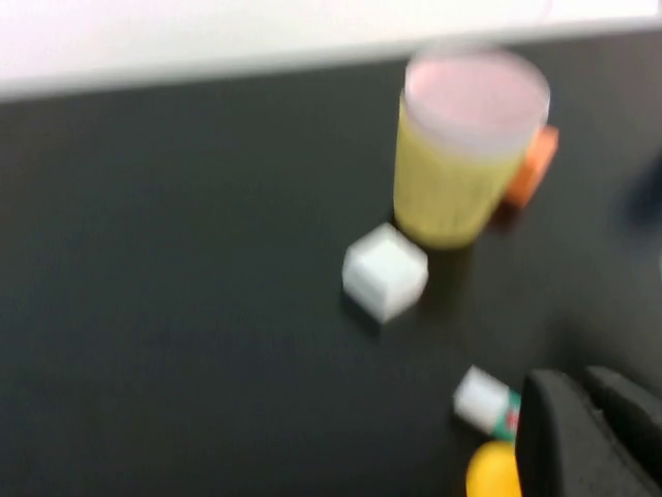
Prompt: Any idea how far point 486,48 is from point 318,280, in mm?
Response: About 333 mm

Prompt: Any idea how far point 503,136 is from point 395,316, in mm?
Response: About 118 mm

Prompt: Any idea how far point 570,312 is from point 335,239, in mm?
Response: About 151 mm

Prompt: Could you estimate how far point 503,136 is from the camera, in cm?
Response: About 32.2 cm

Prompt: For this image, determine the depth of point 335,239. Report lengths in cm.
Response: About 41.0 cm

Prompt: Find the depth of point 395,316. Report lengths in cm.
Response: About 36.9 cm

